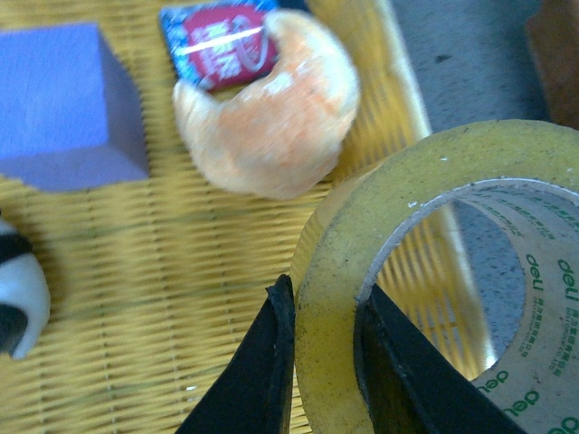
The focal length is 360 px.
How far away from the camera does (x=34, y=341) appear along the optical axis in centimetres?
17.0

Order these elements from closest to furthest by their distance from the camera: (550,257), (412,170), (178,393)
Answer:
(412,170)
(550,257)
(178,393)

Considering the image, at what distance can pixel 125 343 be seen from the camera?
0.196 meters

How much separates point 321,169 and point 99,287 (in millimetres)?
138

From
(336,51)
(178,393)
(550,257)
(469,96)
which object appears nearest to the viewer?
(550,257)

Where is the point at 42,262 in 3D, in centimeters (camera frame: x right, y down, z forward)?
(-13.4, 2.2, 19.4)

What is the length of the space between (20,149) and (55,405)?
0.432 feet

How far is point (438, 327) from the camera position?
0.179 m

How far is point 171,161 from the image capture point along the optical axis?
0.215m

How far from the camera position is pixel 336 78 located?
0.172 metres

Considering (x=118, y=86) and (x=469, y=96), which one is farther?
(x=469, y=96)

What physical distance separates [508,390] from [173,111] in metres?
0.214

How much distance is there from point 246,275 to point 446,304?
0.355 ft

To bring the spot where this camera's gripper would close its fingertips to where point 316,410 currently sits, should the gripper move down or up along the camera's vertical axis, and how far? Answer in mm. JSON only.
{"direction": "down", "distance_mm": 26}

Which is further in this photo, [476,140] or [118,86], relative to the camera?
[118,86]

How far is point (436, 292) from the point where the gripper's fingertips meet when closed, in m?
0.100

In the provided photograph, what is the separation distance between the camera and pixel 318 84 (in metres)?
0.170

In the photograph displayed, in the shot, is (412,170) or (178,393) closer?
(412,170)

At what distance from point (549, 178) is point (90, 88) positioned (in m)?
0.169

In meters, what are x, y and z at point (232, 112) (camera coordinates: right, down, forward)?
(-0.028, -0.054, 0.178)

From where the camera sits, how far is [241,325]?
0.206 m

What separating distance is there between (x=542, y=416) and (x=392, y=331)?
72mm

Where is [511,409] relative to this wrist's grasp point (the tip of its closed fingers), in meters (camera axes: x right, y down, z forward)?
(0.061, 0.042, 0.013)

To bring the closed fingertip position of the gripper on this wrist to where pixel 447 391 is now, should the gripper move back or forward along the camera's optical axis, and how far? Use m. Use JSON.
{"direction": "back", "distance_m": 0.041}

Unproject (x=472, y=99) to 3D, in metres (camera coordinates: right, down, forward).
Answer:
(0.133, -0.089, 0.260)

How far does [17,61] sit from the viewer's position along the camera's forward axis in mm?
151

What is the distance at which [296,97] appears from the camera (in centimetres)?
17.1
